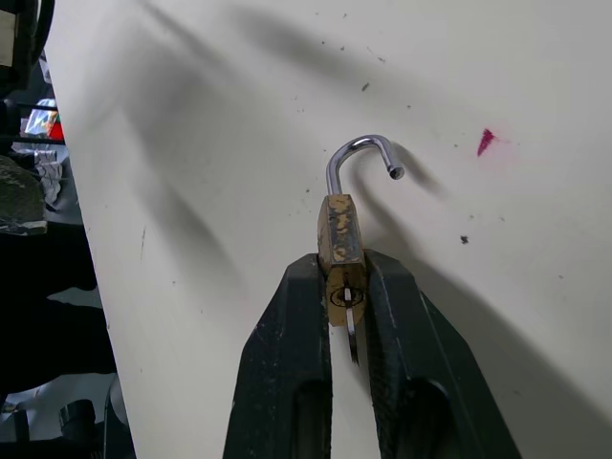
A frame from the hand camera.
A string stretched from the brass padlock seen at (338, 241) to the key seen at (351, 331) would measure 22 mm.
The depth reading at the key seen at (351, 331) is 91 mm.
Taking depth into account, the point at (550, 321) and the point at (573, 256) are 15 mm apart.
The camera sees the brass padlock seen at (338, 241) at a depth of 88 mm.
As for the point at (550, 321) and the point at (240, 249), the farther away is the point at (240, 249).
